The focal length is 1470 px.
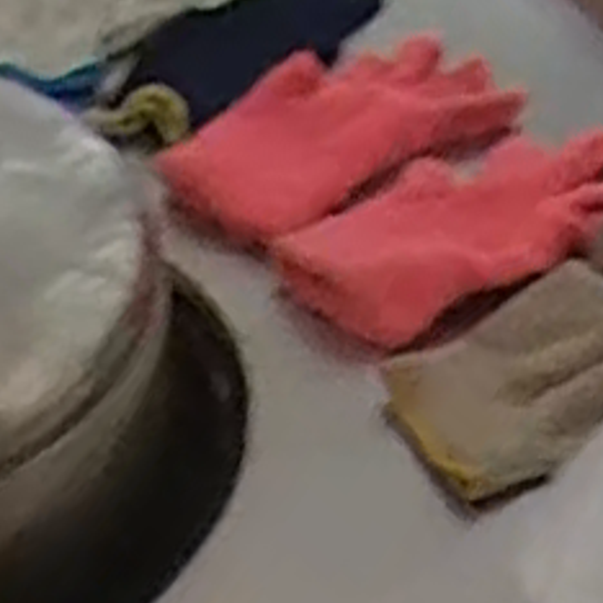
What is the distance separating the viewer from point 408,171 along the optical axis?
0.71 meters

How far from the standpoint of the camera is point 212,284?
2.163 ft

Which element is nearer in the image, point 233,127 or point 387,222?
point 387,222

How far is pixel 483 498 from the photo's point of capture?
57.0cm

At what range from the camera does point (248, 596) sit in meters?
0.57

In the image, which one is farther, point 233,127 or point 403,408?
point 233,127

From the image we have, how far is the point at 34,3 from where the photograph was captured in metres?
0.79

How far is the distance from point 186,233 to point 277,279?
0.174 ft

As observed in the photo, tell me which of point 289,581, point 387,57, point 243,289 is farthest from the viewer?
point 387,57

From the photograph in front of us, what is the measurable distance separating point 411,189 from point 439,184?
0.045 feet

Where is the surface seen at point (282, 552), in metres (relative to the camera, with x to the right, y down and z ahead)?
(-0.008, 0.099, 0.574)

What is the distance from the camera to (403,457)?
1.944ft

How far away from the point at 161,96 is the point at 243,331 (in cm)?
14.5

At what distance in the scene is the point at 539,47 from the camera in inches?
46.55

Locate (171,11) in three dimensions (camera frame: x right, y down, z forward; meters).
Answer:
(-0.070, -0.157, 0.826)

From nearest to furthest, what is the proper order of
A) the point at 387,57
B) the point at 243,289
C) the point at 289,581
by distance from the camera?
1. the point at 289,581
2. the point at 243,289
3. the point at 387,57

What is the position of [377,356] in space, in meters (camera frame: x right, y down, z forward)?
(0.032, 0.024, 0.628)

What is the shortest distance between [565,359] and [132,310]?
182 mm

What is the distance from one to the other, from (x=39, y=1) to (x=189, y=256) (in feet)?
0.65

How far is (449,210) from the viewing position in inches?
26.77

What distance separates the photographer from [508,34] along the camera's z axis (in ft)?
3.90

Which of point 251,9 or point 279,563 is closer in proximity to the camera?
point 279,563

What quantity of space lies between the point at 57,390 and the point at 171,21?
0.37 m
